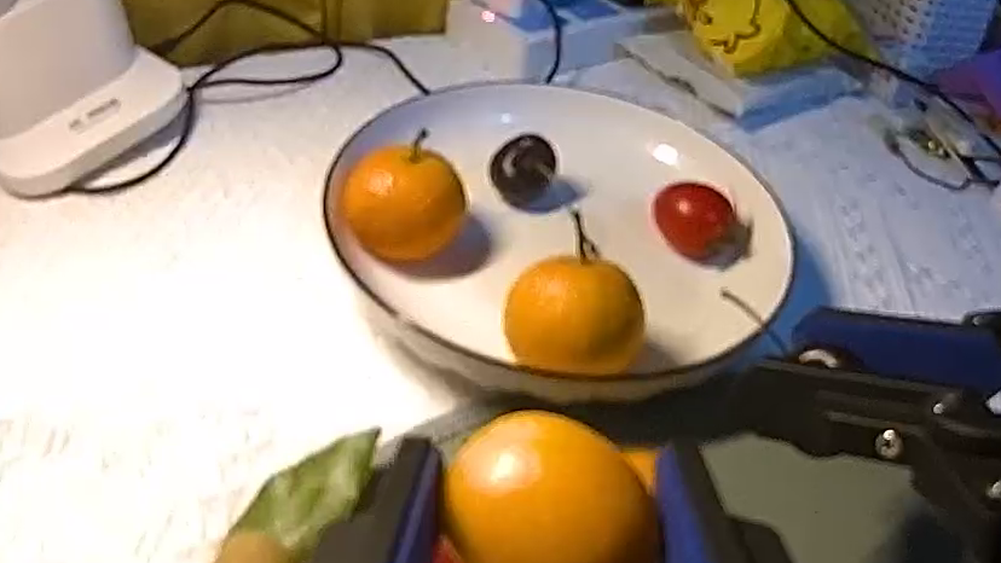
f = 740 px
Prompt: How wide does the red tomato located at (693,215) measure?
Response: 3.1 cm or so.

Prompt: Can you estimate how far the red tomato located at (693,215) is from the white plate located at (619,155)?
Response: Somewhere around 6.4 cm.

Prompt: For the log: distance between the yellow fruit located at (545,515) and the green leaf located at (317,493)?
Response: Roughly 10.8 cm in a straight line.

